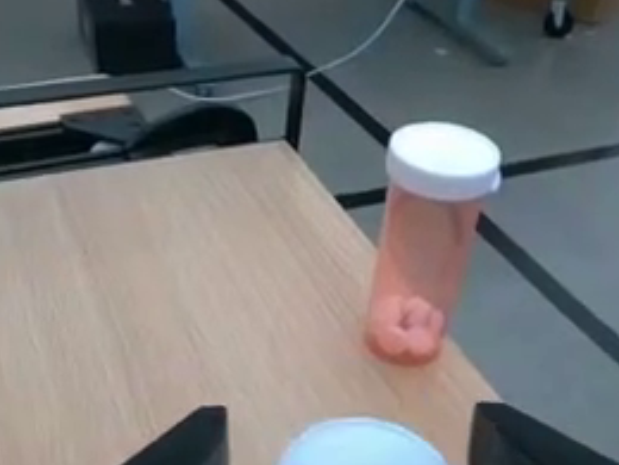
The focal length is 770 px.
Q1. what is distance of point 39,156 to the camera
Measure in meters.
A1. 0.553

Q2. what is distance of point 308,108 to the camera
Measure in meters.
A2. 2.608

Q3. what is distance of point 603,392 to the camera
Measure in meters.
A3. 1.626

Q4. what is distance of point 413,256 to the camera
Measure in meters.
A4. 0.193

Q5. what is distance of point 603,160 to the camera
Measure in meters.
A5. 2.477

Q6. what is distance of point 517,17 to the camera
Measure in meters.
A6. 3.489

